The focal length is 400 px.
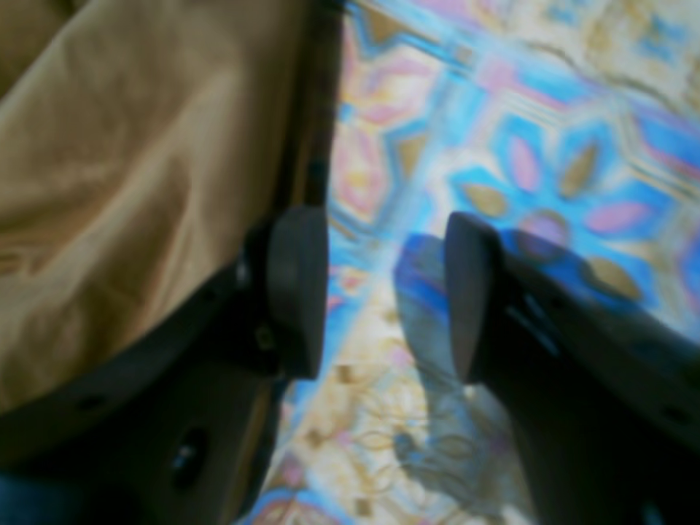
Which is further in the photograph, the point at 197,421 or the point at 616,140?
the point at 616,140

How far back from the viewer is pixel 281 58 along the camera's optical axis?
15.1 centimetres

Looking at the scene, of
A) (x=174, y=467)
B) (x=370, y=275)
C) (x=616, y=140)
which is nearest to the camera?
(x=174, y=467)

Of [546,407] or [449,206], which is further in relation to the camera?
[449,206]

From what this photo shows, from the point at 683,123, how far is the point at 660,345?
0.06m

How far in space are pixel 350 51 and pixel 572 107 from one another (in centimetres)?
8.7

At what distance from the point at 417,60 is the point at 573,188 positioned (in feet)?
0.23

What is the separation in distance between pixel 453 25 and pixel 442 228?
0.229 ft

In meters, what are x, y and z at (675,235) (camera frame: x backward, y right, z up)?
(-0.103, 0.089, 0.007)

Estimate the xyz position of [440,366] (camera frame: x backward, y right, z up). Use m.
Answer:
(-0.139, 0.032, -0.037)

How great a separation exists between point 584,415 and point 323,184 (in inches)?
4.82

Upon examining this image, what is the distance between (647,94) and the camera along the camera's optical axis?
0.11 meters

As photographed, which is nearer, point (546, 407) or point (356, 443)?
point (546, 407)

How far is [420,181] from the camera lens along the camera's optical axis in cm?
14.3

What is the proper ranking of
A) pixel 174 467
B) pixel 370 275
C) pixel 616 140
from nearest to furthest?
pixel 174 467, pixel 616 140, pixel 370 275

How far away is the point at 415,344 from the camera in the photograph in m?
0.14

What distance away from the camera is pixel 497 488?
128 millimetres

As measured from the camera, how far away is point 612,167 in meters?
0.11

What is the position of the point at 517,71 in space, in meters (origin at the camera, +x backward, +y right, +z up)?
(-0.124, 0.054, 0.061)

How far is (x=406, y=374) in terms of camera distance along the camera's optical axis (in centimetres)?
14.5

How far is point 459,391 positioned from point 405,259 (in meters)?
0.05

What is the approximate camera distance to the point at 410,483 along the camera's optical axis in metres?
0.14

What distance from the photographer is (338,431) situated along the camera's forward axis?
6.34 inches
